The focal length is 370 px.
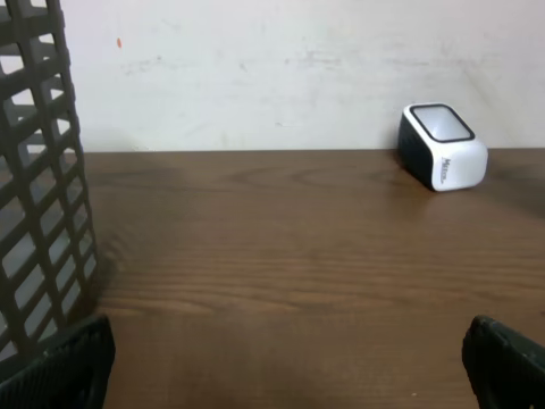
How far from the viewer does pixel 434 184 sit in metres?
0.488

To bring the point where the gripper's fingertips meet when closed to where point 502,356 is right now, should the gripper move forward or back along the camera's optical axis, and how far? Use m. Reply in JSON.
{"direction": "back", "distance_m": 0.018}

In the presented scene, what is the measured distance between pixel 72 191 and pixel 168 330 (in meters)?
0.136

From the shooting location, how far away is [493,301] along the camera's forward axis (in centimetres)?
32.9

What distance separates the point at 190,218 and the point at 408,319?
10.63 inches

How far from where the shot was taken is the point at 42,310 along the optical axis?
0.258 metres

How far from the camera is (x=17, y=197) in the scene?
0.216 m

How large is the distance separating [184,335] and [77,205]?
13.5 centimetres

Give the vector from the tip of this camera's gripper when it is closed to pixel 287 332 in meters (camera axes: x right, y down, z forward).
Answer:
(0.010, 0.072, 0.211)

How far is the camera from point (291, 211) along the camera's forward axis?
46.1 cm

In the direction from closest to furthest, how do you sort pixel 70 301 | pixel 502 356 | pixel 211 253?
1. pixel 502 356
2. pixel 70 301
3. pixel 211 253

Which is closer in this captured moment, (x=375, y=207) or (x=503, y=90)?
(x=375, y=207)

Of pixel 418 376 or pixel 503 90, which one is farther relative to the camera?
pixel 503 90

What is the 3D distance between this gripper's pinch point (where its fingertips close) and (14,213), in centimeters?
20.7

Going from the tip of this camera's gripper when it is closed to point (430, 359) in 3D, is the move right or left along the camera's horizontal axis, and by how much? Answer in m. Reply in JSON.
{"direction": "right", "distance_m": 0.120}

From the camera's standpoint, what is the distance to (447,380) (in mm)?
265

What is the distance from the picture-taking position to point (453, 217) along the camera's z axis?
0.445m

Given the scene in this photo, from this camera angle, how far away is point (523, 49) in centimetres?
55.6

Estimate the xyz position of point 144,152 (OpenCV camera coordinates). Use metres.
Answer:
(-0.212, -0.086, 0.621)

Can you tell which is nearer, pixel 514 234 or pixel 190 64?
pixel 514 234

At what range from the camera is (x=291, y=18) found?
1.724 feet

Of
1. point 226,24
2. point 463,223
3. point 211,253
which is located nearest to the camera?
point 211,253

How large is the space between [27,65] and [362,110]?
490 millimetres

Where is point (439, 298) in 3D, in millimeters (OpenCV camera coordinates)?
(155, 86, 333)

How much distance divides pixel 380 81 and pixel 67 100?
46.4 centimetres

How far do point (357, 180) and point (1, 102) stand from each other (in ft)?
1.406

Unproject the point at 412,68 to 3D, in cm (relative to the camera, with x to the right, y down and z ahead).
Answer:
(22.0, -21.3, 56.8)
